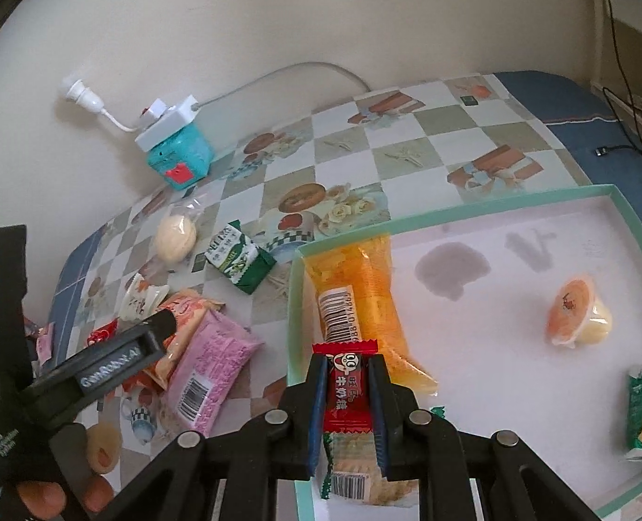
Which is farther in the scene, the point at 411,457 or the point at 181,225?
the point at 181,225

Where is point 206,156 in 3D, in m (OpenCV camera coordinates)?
(-0.190, -0.174, 0.428)

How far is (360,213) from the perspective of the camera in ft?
0.848

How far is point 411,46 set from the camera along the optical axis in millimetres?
326

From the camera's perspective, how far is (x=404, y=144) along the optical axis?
29.1 centimetres

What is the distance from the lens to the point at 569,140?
21.7 cm

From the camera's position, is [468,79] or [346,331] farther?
[468,79]

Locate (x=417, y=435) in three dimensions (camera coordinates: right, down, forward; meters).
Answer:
(0.026, 0.048, 0.065)

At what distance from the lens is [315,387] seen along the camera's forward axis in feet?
0.296

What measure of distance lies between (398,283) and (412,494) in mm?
145

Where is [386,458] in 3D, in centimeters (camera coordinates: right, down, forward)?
(1.6, 5.2, 6.1)

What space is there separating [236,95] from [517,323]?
0.461 meters

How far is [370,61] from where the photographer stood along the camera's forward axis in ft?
1.153

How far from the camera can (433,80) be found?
1.120 feet

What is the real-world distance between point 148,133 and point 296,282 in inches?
13.98

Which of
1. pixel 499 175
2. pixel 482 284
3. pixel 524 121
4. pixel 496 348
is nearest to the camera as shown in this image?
pixel 496 348

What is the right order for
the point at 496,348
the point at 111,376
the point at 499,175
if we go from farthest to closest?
the point at 499,175
the point at 496,348
the point at 111,376

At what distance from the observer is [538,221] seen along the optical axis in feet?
0.611

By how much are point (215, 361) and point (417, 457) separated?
170 millimetres

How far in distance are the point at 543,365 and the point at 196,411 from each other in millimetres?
247

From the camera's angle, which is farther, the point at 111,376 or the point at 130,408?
the point at 130,408

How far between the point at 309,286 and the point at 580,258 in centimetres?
22.0

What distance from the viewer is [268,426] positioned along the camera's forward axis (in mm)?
70
